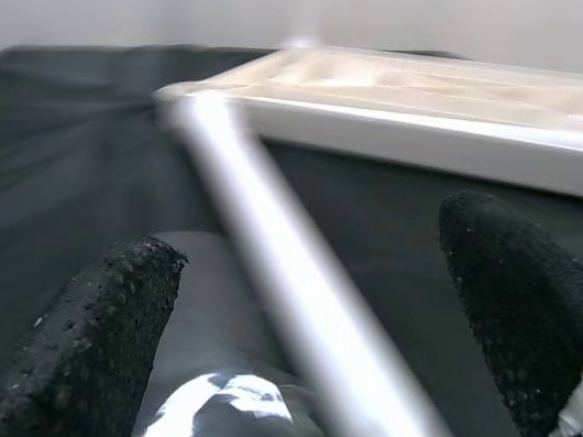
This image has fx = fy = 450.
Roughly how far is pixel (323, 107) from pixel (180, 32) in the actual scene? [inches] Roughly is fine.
about 22 in

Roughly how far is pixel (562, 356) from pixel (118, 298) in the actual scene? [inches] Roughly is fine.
about 3 in

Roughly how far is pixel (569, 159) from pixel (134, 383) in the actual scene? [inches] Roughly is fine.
about 14 in

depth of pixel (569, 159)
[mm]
about 341 mm

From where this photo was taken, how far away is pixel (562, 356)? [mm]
about 63 mm

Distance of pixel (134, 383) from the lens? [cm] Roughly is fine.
about 8 cm

